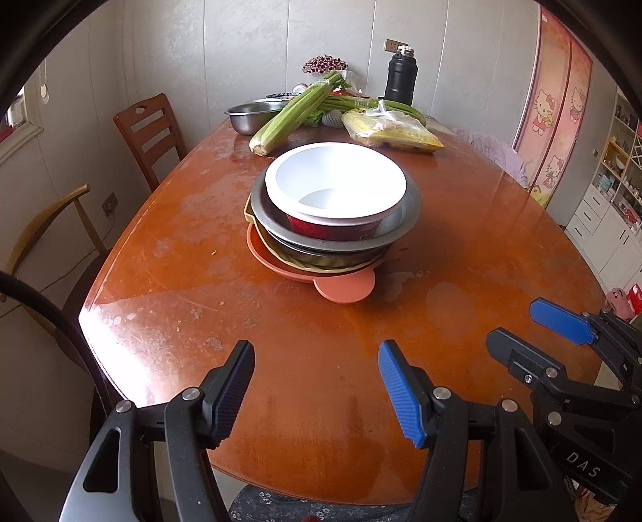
**Question:** How far is the grey metal pan near (405,225) from me, looking through this camera? Give it in cm. Roughly is fine. Answer in a sentence.
**Answer:** Looking through the camera, the grey metal pan near (405,225) is about 17 cm away.

**Question:** Which object lies further away from the lens, the point at (499,296) or the point near (345,285)? Answer in a sentence.
**Answer:** Between the point at (499,296) and the point near (345,285), the more distant from the lens is the point at (499,296).

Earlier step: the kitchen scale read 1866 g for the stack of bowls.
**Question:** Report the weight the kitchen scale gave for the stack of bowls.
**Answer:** The scale read 1866 g for the stack of bowls.

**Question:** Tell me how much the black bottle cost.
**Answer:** Can't tell from the photo.

**Question:** Estimate how far the point near (345,285) lies from the point at (203,211) in the physical scene. Give it in cm. Roughly is fine. Answer in a sentence.
**Answer:** The point near (345,285) lies at a distance from the point at (203,211) of about 22 cm.

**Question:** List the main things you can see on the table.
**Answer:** The table holds a stack of bowls, a metal bowl, celery, a plastic bag of yellow food, a black bottle and a potted plant.

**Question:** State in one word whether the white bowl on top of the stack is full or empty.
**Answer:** Empty

**Question:** From where this photo was taken, how far away is the point at (203,211)? Give it in cm. Roughly is fine. Answer in a sentence.
**Answer:** Along the camera's viewing axis, the point at (203,211) is 28 cm out.

